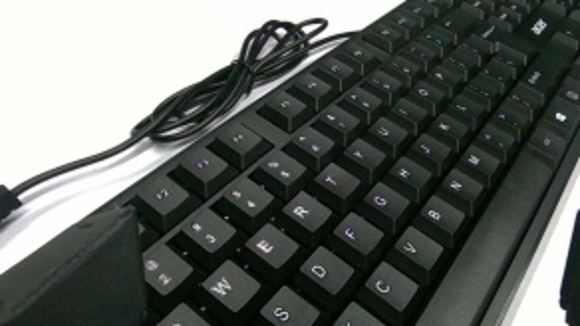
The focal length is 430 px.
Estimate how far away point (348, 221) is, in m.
0.151
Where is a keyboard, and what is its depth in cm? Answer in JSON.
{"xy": [344, 219], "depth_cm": 15.1}
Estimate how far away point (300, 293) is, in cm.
13.6
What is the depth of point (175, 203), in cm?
14.6
